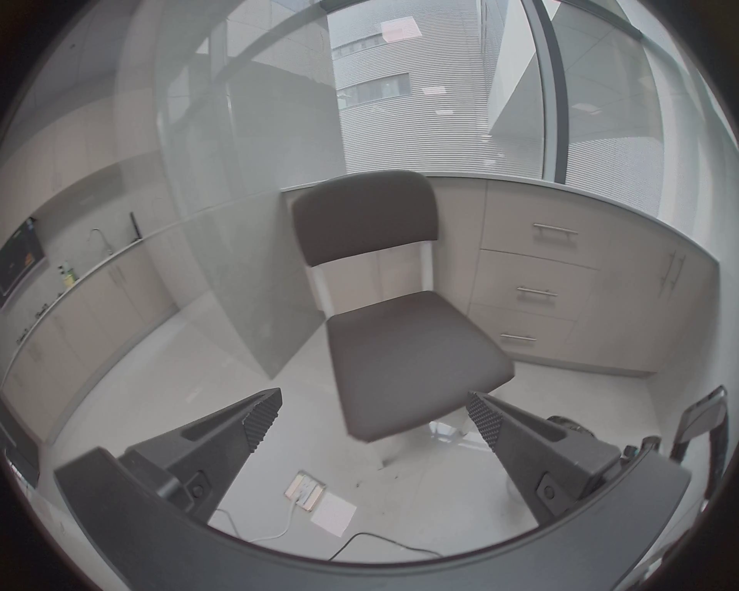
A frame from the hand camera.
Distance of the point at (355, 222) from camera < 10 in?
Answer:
no
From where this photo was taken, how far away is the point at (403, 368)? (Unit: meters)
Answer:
Its depth is about 0.398 m.
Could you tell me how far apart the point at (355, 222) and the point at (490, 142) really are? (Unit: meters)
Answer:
Around 0.911 m.
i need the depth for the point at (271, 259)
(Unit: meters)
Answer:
Roughly 0.795 m from the viewpoint.
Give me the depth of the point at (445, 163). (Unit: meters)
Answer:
About 0.895 m from the camera.
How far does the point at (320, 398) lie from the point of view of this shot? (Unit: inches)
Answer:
That's 31.8 in.
